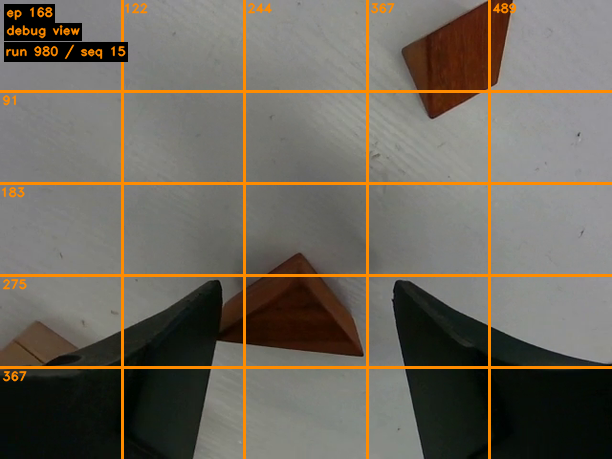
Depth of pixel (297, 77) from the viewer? 14.0 cm
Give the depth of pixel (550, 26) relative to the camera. 13.9 cm
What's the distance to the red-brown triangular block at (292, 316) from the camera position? 14.1 cm
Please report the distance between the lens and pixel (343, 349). 14.8 cm
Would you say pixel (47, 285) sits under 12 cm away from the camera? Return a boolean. false
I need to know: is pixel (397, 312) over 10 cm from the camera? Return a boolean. true
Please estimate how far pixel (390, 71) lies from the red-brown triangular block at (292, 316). 10.0 cm
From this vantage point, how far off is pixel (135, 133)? 14.3 cm
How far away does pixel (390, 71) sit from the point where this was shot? 14.1 cm
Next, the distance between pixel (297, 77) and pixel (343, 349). 10.5 cm
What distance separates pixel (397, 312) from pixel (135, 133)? 12.1 cm
